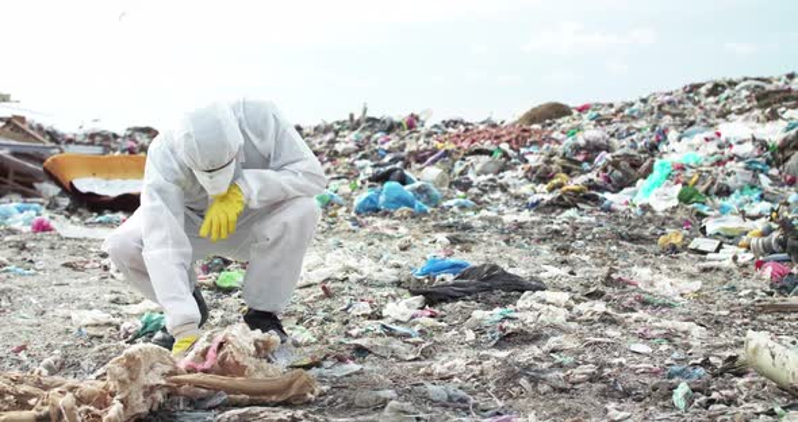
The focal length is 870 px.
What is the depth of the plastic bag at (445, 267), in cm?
478.1
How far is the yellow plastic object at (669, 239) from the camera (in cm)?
648.0
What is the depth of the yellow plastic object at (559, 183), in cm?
929.3
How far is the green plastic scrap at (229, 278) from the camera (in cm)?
467.2
